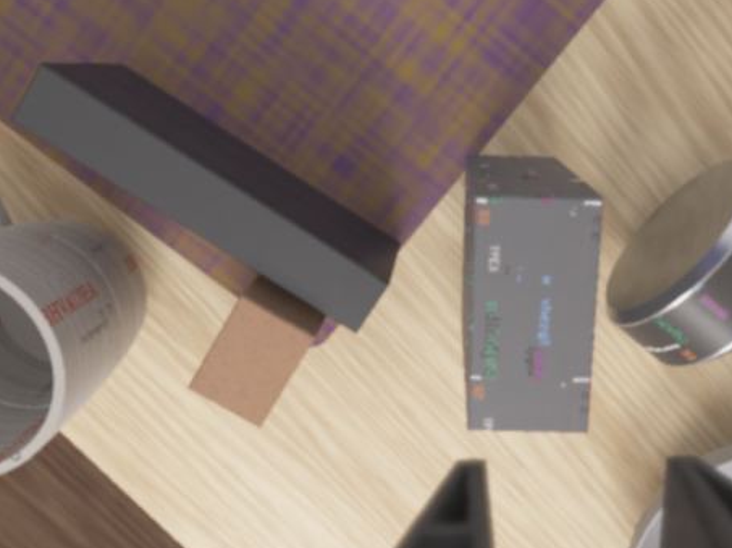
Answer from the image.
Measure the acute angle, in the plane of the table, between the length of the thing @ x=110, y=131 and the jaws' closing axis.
34°
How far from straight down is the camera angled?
16°
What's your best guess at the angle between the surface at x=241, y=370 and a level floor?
0°
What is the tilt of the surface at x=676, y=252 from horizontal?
90°
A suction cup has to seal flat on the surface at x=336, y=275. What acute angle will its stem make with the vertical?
0°
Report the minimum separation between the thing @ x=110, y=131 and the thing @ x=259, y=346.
0.6cm
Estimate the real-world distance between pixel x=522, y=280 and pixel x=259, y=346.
10.3cm
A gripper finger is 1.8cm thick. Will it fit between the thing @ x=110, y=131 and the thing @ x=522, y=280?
yes
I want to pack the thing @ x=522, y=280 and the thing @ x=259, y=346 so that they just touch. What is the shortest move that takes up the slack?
5.4cm
